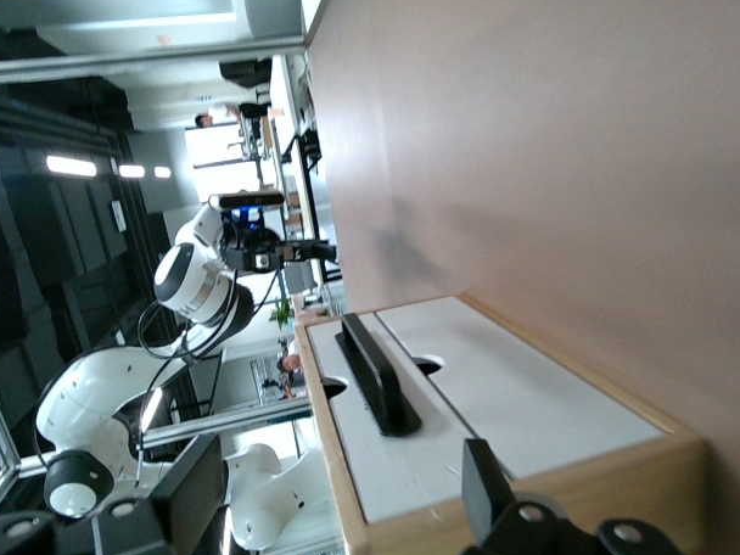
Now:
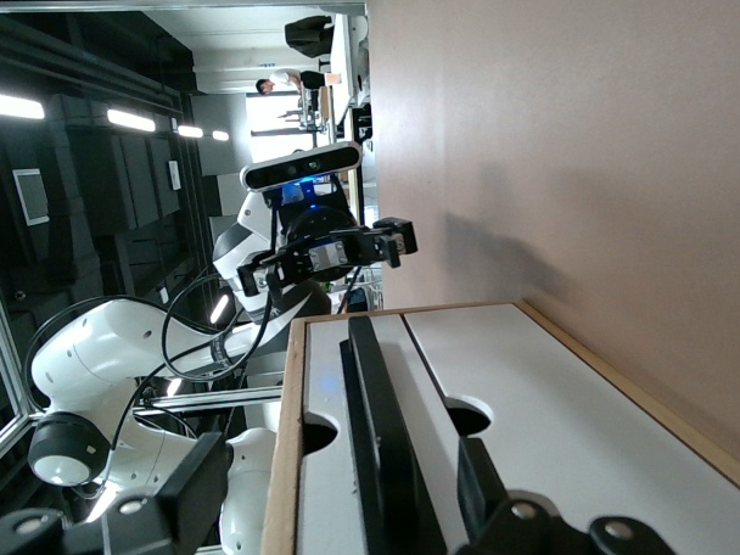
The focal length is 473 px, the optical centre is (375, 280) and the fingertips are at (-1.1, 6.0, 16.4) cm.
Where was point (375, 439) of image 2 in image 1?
[377, 371]
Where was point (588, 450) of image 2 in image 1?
[500, 373]
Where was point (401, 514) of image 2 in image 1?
[395, 409]
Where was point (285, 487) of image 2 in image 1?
[324, 412]
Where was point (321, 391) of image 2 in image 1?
[330, 365]
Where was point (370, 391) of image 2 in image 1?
[369, 352]
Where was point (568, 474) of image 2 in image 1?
[489, 385]
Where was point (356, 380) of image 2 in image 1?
[355, 352]
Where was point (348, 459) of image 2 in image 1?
[358, 395]
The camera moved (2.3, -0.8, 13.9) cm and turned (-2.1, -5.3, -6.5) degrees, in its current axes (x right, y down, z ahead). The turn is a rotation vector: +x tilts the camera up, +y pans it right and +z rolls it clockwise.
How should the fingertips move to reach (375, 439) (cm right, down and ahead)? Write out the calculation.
Match in image 1: (377, 371)
Lens distortion: small
Corrected for the turn = (377, 371) rotated by (2.1, 5.3, 6.5) degrees = (411, 356)
Shift in y = 356 - 439 = -83 px
Pixels from centre = 356 - 280 = 76 px
Depth = (focal length * move down - pixels from centre * move ahead) / shift = (473 * (-0.8) - 76 * 13.9) / (-83) = (-378.4 - 1056.4) / (-83) = -1434.8 / (-83) = 17.3 cm
Right of the camera = (x - centre x) * depth / focal length = (375 - 375) * 17.3 / 473 = 0.0 cm
Down from the camera = (y - centre y) * depth / focal length = (439 - 280) * 17.3 / 473 = 5.8 cm
From the fingertips = (right, down, depth) - fingertips = (0.0, 5.8, 17.3) - (-1.1, 6.0, 16.4) = (1.1, -0.2, 0.9) cm
Would closing now pinch that exact spot? maybe
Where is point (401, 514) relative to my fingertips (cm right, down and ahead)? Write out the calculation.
Match in image 1: (395, 409)
Lens distortion: small
Corrected for the turn = (395, 409) rotated by (2.1, 5.3, 6.5) degrees = (425, 395)
Shift in y = 395 - 514 = -119 px
Pixels from centre = 395 - 280 = 115 px
Depth = (focal length * move down - pixels from centre * move ahead) / shift = (473 * (-0.8) - 115 * 13.9) / (-119) = (-378.4 - 1598.5) / (-119) = -1976.9 / (-119) = 16.6 cm
Right of the camera = (x - centre x) * depth / focal length = (401 - 375) * 16.6 / 473 = 0.9 cm
Down from the camera = (y - centre y) * depth / focal length = (514 - 280) * 16.6 / 473 = 8.2 cm
From the fingertips = (right, down, depth) - fingertips = (0.9, 8.2, 16.6) - (-1.1, 6.0, 16.4) = (2.0, 2.2, 0.2) cm
Would closing now pinch that exact spot? no
